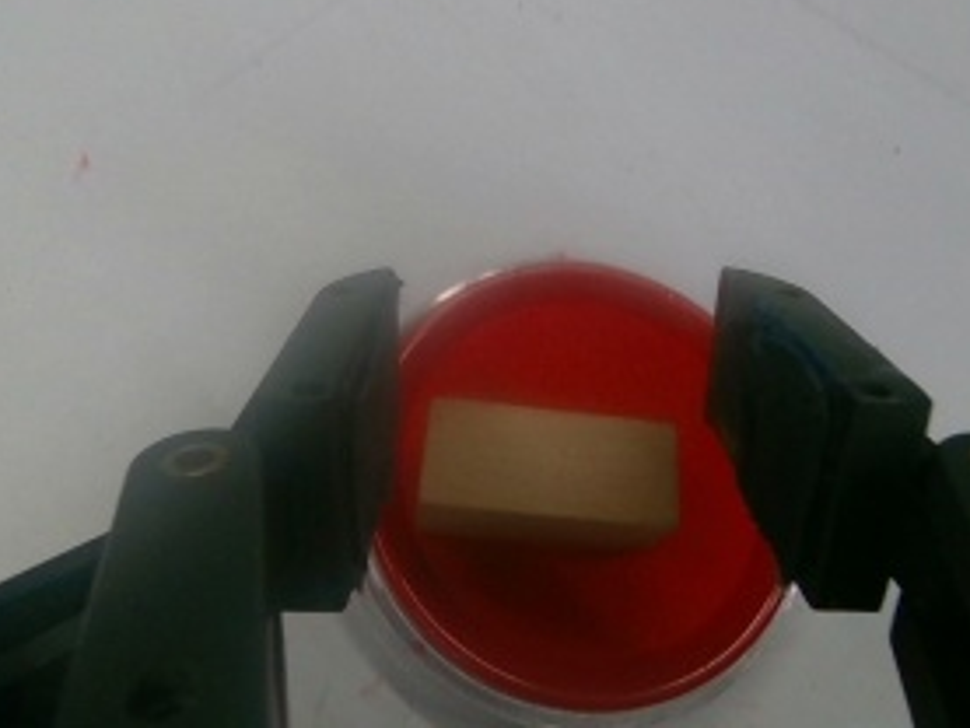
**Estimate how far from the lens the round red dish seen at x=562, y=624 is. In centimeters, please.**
Approximately 11.6 cm.

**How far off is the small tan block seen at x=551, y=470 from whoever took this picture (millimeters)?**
It's about 87 mm away.

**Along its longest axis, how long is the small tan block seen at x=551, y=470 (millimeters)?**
close to 29 mm

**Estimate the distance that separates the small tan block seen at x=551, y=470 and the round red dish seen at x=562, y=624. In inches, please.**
1.6 in or so.

